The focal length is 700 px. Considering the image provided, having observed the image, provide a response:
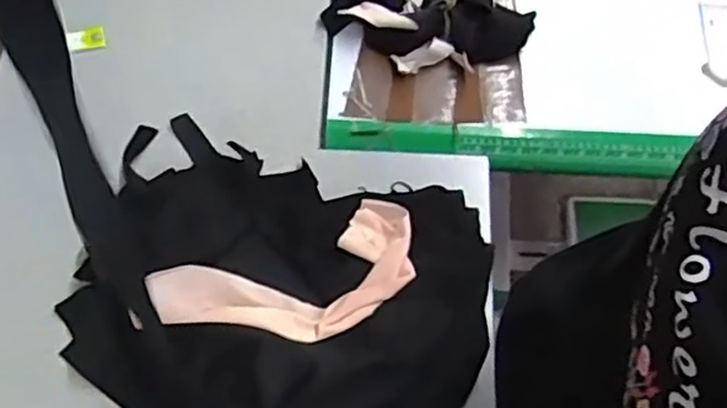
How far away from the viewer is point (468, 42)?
0.863 metres

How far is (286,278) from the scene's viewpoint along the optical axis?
2.188ft

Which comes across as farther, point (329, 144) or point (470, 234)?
point (329, 144)

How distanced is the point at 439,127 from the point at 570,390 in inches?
17.04

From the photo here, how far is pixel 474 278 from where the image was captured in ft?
2.097

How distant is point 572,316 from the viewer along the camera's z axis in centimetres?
50.9

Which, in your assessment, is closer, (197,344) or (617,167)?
(197,344)

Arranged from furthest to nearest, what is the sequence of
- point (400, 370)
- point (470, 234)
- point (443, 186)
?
point (443, 186)
point (470, 234)
point (400, 370)

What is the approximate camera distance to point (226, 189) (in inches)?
29.57

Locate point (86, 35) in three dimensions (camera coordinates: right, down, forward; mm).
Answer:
(-344, -210, 876)

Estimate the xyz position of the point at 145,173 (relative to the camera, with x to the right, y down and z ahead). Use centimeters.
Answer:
(-24.2, -3.3, 78.3)

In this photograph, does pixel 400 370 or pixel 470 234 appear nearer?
pixel 400 370

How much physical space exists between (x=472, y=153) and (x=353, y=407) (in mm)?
393

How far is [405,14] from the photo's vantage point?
89.7 centimetres

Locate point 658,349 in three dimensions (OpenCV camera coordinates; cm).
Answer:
(12.9, 6.3, 30.7)

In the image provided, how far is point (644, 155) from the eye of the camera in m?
0.858

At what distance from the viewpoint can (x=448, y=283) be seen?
0.637 m

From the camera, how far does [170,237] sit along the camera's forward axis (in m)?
0.694

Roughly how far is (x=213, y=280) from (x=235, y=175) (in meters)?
0.156

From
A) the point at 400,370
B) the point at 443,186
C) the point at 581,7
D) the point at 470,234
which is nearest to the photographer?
the point at 400,370

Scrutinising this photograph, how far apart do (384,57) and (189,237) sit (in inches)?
13.74

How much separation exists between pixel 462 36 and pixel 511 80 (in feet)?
0.271

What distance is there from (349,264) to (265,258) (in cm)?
8.0
